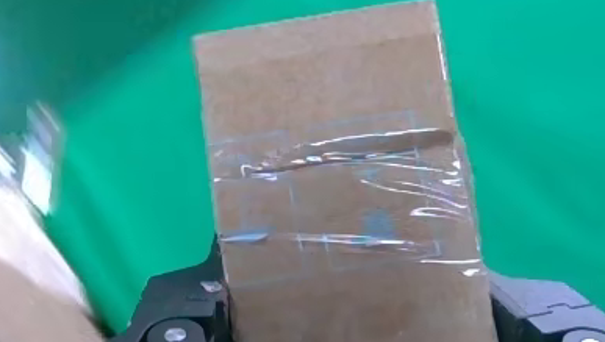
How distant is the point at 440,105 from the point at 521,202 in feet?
1.309

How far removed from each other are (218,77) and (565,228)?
0.423m

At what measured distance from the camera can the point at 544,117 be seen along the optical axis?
53.4 centimetres

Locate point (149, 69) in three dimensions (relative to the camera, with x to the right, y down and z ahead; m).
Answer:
(-0.124, -0.081, 0.559)

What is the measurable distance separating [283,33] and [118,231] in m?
0.403

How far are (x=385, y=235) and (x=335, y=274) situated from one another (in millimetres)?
12

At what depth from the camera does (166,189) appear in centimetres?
52.2

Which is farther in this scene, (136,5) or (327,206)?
(136,5)

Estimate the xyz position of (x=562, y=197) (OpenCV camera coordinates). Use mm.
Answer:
(193, 21, 509)

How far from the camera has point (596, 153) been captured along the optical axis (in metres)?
0.521

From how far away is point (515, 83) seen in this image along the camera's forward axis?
0.545 m

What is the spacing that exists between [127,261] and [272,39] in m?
0.396

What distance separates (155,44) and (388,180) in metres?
0.468

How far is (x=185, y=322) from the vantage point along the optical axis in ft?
0.377

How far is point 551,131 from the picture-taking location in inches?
20.84

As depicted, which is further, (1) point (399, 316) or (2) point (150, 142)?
(2) point (150, 142)

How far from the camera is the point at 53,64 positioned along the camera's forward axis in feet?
1.850

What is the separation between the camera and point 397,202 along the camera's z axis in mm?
132

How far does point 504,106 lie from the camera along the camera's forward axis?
0.539 m

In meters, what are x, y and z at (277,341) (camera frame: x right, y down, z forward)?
(-0.005, 0.033, 0.128)

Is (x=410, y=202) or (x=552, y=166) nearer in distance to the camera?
(x=410, y=202)
